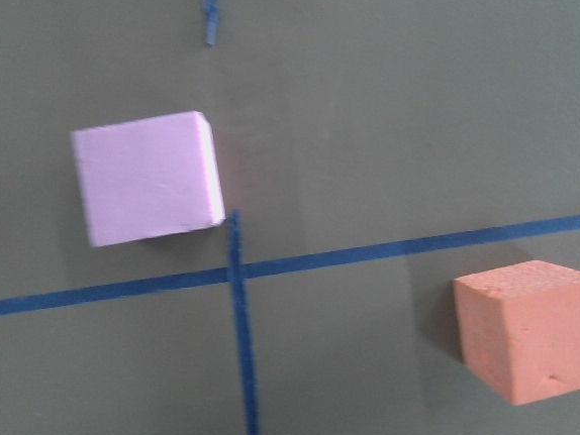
### Which one is less deep in the scene, the spot at (93, 146) or the spot at (444, 192)?
spot at (93, 146)

### How far back from the lens is the spot at (155, 37) (inches)? Just the number.
11.4

### Where in the image do you see the orange block, and how far from the camera (in inches)?
(532, 327), 10.1 inches

### Point to a pink block.
(148, 178)

